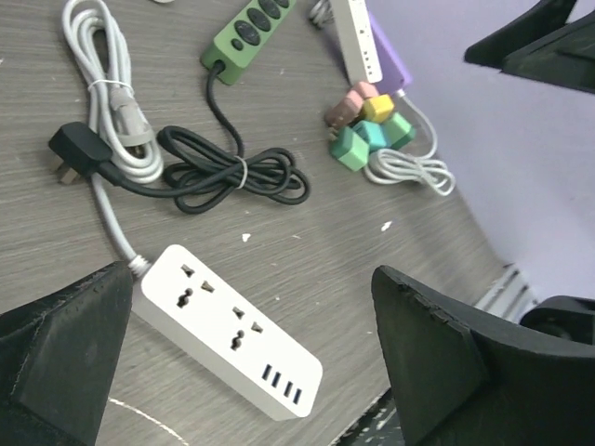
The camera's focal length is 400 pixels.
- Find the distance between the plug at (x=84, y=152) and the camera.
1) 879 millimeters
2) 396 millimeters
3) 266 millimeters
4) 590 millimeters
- 3
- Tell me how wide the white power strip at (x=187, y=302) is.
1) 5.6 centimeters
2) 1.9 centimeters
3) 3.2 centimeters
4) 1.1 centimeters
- 1
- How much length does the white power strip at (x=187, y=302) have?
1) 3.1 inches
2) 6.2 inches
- 2
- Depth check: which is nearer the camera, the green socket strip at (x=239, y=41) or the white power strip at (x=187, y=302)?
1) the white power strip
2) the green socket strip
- 1
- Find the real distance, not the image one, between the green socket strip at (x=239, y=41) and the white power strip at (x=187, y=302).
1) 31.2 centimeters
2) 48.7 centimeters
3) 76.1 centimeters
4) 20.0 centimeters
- 1
